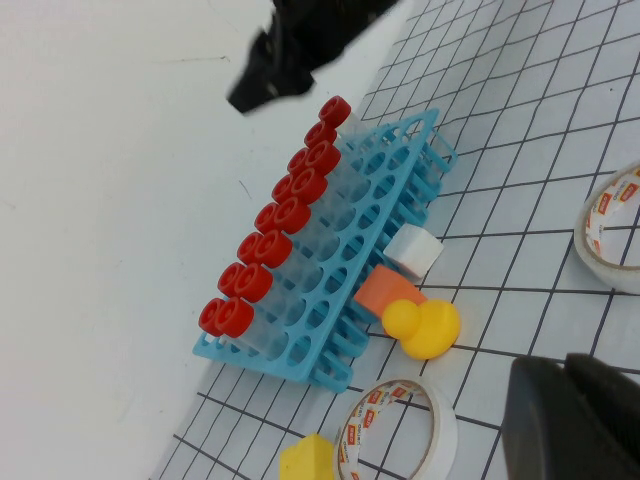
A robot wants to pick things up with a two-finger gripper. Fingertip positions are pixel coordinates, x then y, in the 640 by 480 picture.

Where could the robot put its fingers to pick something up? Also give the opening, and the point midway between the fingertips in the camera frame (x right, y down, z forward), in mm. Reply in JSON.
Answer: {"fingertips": [[398, 359], [462, 297]], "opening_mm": 64, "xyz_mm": [76, 59, 433]}

